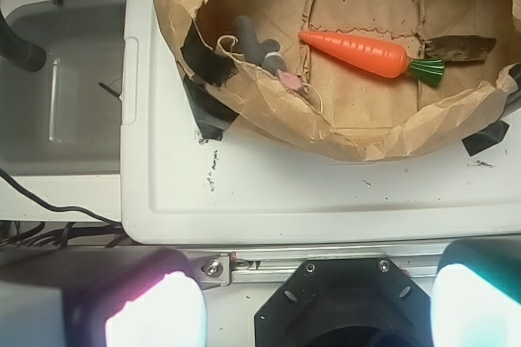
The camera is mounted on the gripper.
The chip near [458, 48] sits 27.5 centimetres from the camera.
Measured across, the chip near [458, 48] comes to 2.2 centimetres.
